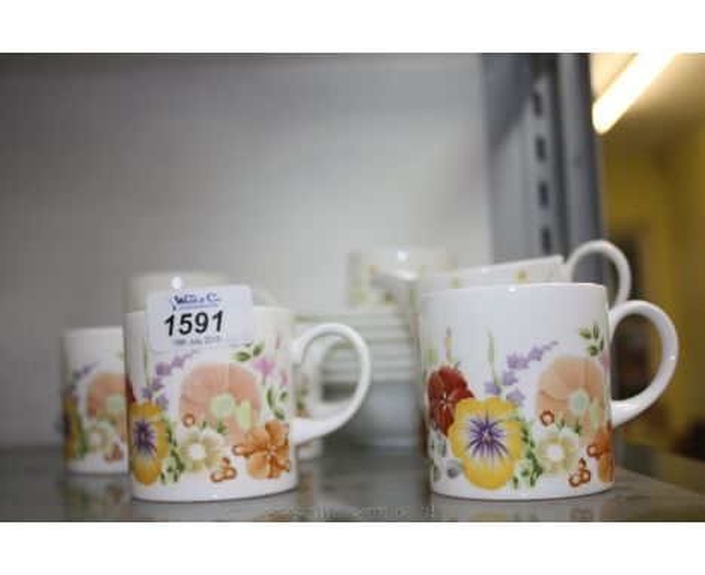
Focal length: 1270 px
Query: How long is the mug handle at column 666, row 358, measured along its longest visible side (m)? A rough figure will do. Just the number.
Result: 0.05
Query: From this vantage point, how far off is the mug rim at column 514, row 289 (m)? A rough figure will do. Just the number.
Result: 0.52
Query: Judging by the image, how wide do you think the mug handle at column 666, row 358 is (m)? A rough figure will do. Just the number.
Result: 0.03
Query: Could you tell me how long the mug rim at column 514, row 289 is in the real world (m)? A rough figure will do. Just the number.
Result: 0.07
